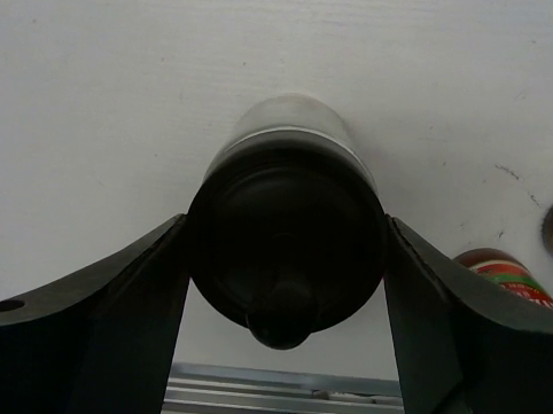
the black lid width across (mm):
58
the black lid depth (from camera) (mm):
124
